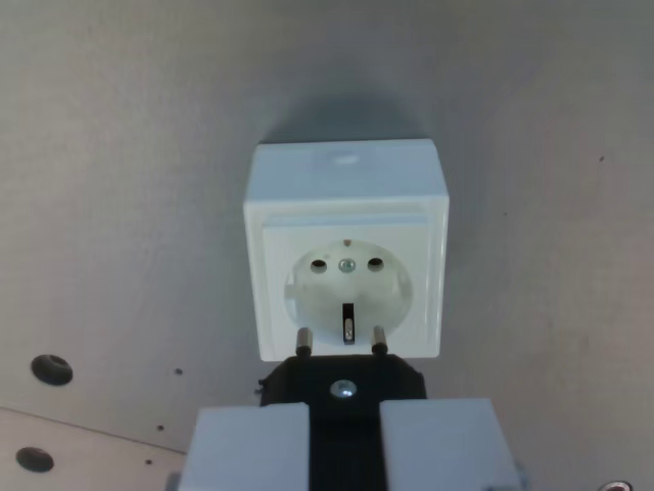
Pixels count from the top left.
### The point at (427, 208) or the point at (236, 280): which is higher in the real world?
The point at (427, 208).

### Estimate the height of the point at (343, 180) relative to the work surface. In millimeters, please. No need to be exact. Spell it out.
Thirty-two millimetres.

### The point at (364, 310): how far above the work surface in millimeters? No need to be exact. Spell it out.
Thirty-seven millimetres.

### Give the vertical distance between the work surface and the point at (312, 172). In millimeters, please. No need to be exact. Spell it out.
Twenty-six millimetres.

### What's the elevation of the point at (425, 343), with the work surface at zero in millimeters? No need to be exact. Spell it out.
Forty-seven millimetres.

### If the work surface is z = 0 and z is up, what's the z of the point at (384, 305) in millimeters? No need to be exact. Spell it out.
Thirty-nine millimetres.

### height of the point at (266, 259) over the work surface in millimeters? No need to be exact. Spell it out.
Forty-eight millimetres.

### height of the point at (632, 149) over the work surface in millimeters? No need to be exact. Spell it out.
Zero millimetres.

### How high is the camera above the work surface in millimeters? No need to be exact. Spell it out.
Two hundred nine millimetres.

